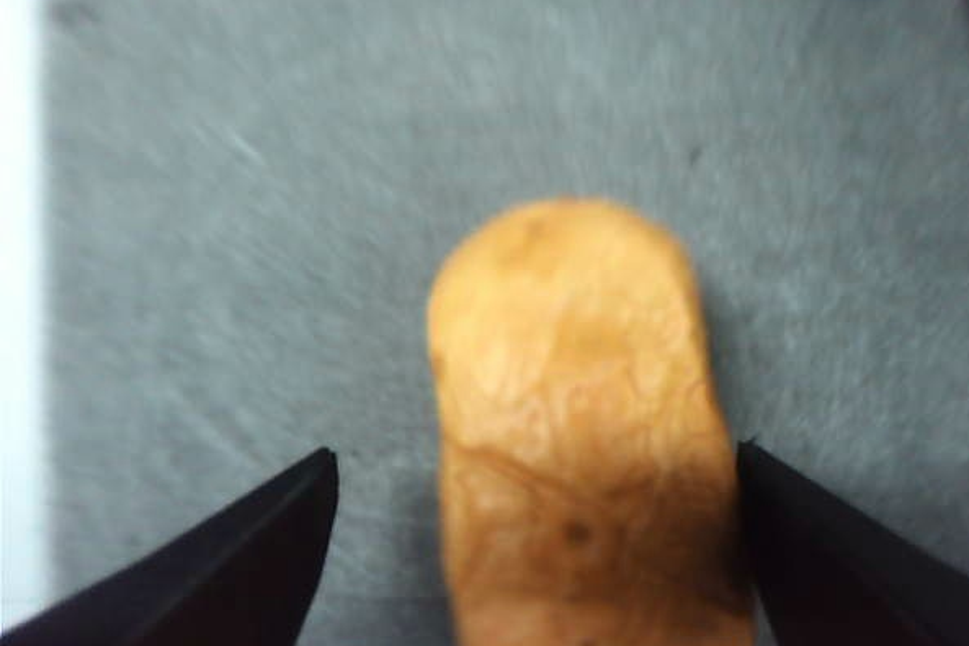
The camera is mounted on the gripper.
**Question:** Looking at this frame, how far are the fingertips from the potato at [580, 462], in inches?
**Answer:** About 1.0 in straight-line.

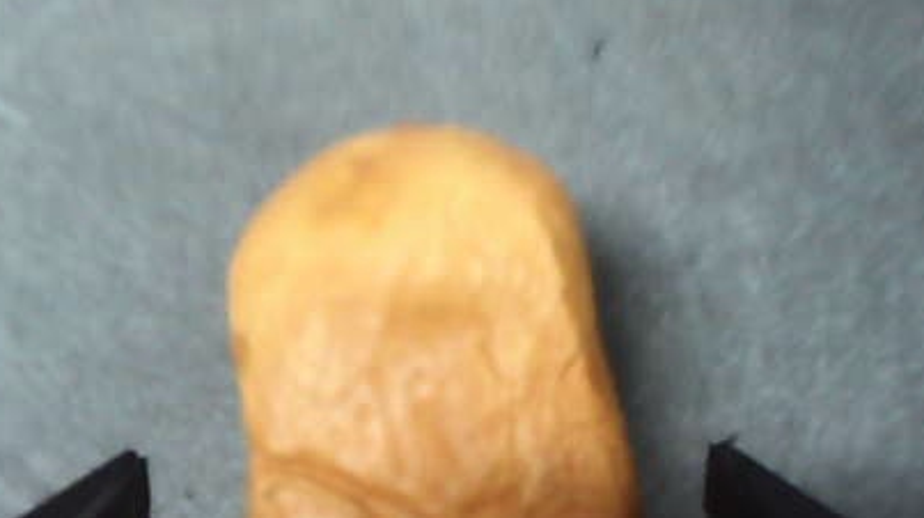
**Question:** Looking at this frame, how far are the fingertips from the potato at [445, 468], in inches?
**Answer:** About 0.7 in straight-line.

